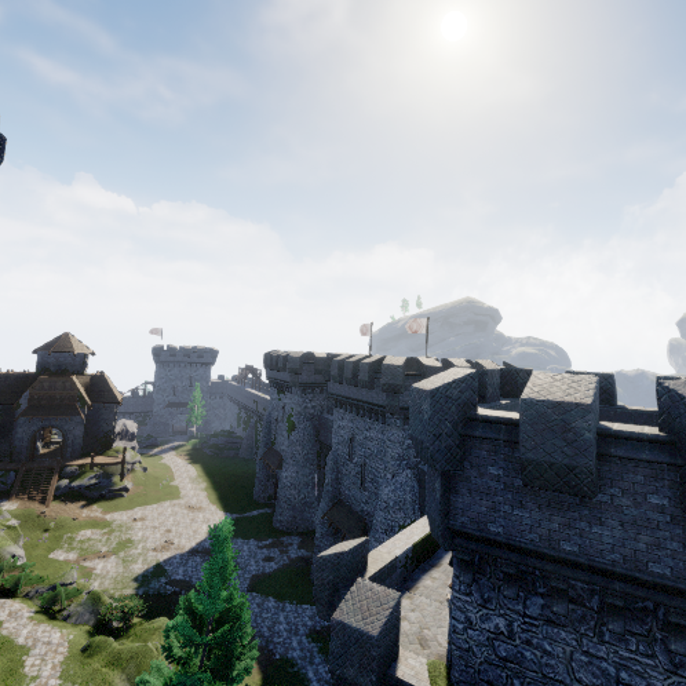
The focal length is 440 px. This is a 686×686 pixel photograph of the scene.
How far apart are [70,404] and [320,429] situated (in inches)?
1133

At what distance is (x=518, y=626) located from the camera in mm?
9863

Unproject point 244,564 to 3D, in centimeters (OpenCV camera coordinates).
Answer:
(-784, 1798, 3845)

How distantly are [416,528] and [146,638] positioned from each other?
639 inches

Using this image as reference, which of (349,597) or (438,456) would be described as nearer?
(438,456)

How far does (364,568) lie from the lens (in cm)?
1531

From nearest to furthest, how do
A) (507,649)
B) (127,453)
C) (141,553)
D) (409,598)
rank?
(507,649) → (409,598) → (141,553) → (127,453)

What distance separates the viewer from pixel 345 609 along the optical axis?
12.0 m

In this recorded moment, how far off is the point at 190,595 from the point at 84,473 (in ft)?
132

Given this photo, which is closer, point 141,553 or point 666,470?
point 666,470

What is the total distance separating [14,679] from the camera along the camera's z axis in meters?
21.9

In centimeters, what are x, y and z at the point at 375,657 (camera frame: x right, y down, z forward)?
(83, 739, 1105)

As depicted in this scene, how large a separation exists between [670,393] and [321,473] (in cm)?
4227

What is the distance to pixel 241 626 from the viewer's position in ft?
53.7

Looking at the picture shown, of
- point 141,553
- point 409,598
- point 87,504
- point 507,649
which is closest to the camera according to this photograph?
point 507,649

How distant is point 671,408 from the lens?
794cm

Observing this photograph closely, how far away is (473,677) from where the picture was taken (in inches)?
410

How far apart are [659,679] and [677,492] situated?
3573 millimetres

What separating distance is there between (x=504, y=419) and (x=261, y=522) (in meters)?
42.6

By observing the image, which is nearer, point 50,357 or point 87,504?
point 87,504

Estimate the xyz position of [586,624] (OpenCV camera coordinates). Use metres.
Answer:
(4.95, 5.65, 9.09)

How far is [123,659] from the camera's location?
76.1 feet

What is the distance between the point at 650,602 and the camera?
845 centimetres
